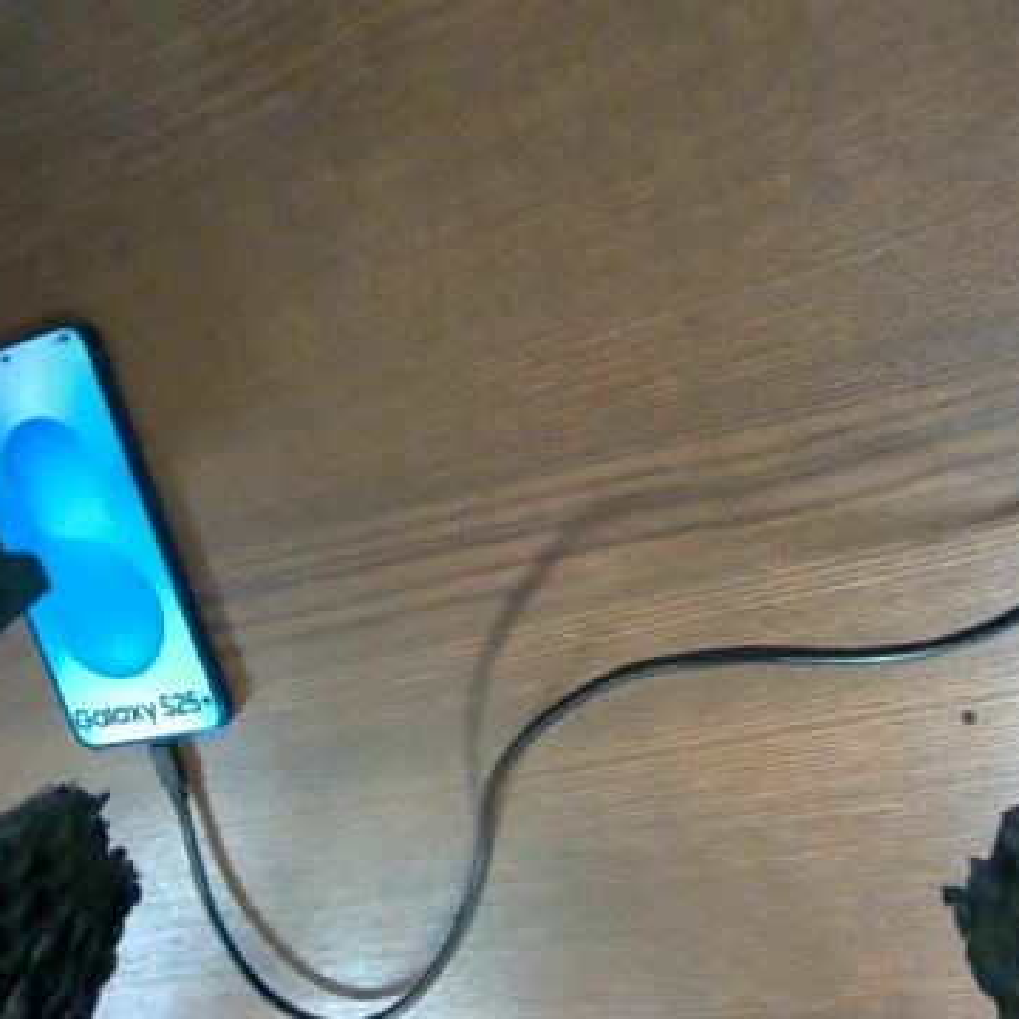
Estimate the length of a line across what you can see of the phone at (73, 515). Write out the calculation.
Actual size ≈ 15.7 cm
Opposite edges: (11, 342), (155, 739)
Apparent size = √((155 - 11)² + (739 - 342)²) = 422 px
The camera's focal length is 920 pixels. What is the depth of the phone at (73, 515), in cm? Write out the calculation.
Depth = focal length · actual size / apparent size = 920 · 15.7 / 422 = 34.2 cm
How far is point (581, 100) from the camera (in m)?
0.27
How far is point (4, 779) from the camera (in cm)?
39.4
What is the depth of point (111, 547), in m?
0.34
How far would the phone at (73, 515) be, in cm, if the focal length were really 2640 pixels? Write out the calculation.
Depth = focal length · actual size / apparent size = 2640 · 15.7 / 422 = 98.2 cm
